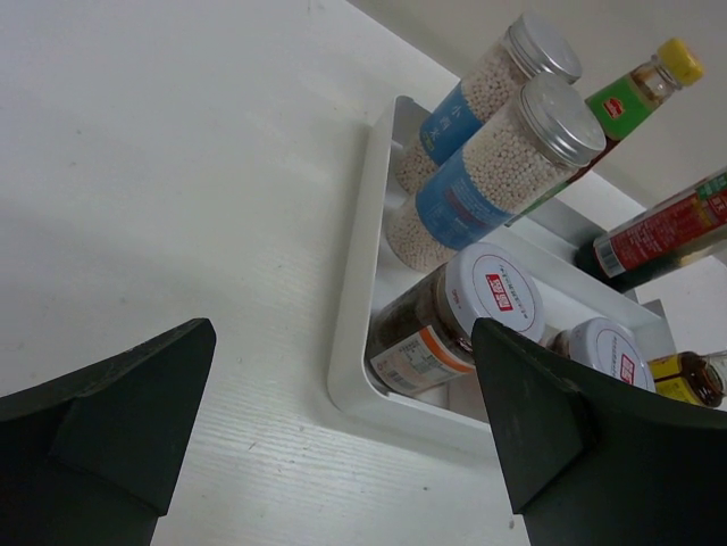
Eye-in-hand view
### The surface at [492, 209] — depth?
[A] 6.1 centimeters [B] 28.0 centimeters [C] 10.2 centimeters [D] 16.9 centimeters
B

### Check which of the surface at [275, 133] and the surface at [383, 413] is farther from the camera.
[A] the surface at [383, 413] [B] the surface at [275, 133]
B

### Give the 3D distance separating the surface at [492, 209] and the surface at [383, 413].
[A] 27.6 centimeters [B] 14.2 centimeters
B

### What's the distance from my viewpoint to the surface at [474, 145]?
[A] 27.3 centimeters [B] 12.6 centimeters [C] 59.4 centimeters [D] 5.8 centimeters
A

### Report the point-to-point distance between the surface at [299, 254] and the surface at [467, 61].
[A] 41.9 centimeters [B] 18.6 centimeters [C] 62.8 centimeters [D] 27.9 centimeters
A

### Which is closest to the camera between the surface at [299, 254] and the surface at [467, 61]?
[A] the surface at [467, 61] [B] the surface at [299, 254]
B

